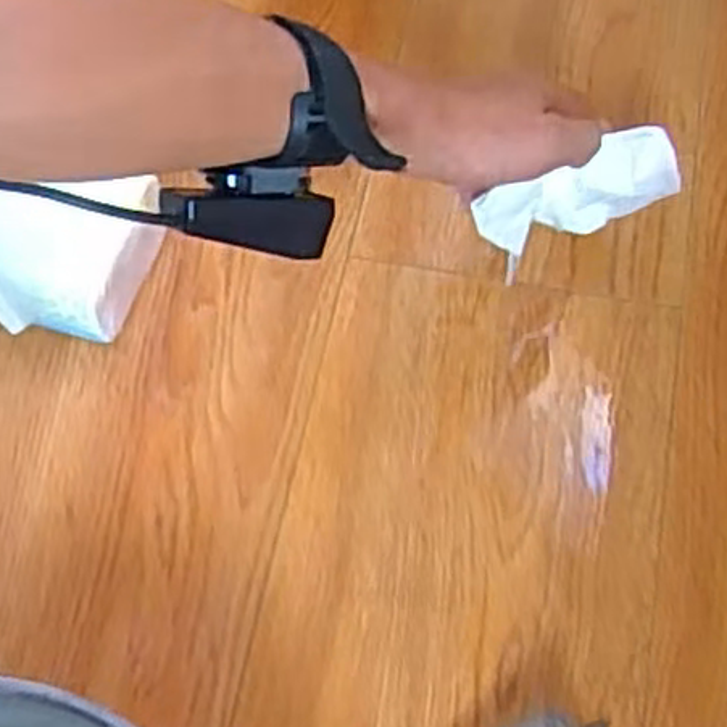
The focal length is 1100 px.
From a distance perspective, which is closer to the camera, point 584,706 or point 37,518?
point 584,706

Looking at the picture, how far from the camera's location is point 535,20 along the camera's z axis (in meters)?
0.706

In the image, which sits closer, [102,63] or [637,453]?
[102,63]

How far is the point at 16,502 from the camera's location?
595mm

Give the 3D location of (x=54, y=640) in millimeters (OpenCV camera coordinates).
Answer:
(-157, 140, 563)

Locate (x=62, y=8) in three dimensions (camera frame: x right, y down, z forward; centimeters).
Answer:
(-9.0, -10.6, 32.8)

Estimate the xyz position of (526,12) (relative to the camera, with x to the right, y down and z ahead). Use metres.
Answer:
(0.106, -0.229, 0.710)

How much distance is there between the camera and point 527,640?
1.784 feet

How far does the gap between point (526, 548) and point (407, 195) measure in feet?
0.759

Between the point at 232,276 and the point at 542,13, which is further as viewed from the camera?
the point at 542,13

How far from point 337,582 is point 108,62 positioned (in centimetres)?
30.4

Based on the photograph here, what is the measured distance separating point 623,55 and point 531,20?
64mm

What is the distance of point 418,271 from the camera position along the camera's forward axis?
2.081 ft

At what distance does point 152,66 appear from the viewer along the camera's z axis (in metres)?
0.358

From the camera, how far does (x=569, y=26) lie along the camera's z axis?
0.704 m

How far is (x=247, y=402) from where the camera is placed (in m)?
0.607

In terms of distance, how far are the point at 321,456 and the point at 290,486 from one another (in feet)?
0.074

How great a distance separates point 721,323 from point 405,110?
0.248 metres

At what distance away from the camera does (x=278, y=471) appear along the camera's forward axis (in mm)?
587

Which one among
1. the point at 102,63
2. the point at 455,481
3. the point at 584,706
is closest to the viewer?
the point at 102,63

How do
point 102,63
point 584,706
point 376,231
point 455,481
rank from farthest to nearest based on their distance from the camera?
point 376,231 > point 455,481 > point 584,706 > point 102,63

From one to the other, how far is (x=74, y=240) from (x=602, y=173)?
0.919 feet

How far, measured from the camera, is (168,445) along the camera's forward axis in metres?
0.599
